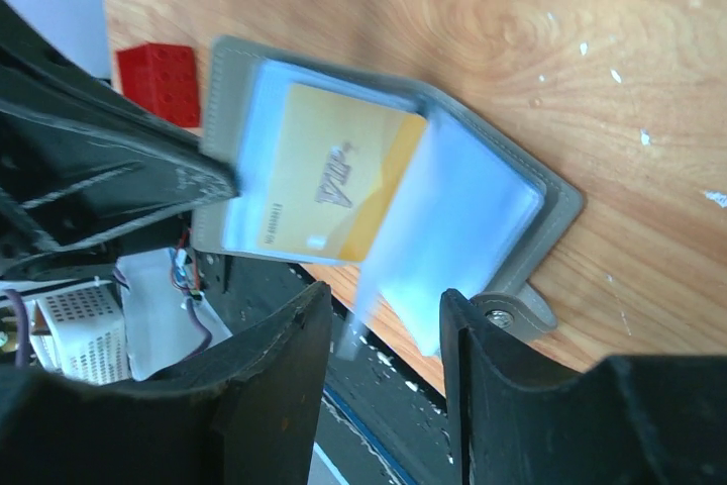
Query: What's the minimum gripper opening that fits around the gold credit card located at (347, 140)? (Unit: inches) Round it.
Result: about 2 inches
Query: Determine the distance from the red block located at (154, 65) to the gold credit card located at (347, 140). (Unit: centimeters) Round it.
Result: about 25 centimeters
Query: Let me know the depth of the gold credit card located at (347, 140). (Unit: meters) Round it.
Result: about 0.17 meters
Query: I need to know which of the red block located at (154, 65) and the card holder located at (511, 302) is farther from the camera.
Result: the red block
